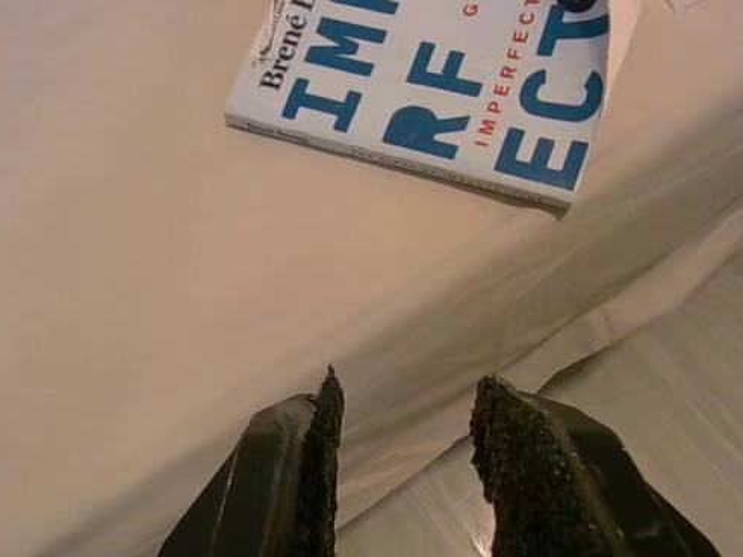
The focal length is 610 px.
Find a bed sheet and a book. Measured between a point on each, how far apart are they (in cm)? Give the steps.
Bed sheet: pixel (106, 273), depth ≈ 34.2 cm
Book: pixel (465, 91), depth ≈ 32.7 cm
Offset in the image plane ≈ 22.0 cm
Depth offset = 34.2 − 32.7 = 1.5 cm
Straight-line distance = √(offset in the image plane² + depth offset²) = √(22.0² + 1.5²) = 22.1 cm
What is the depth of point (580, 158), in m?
0.307
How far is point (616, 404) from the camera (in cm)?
70.6
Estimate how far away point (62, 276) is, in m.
0.345
